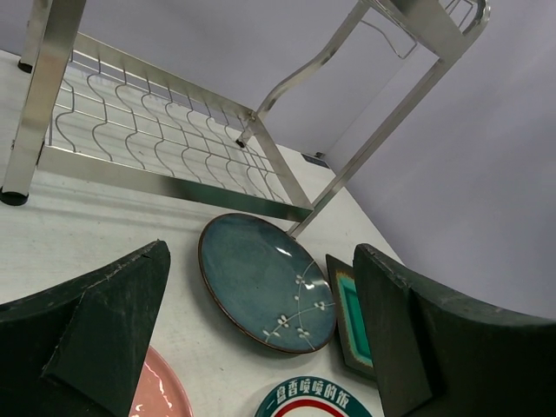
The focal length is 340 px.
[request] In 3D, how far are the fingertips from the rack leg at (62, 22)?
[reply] Close to 9.1 inches.
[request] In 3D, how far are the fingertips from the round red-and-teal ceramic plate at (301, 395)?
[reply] Close to 10.5 inches.
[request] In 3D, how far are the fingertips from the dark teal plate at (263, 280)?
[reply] Close to 12.3 inches.
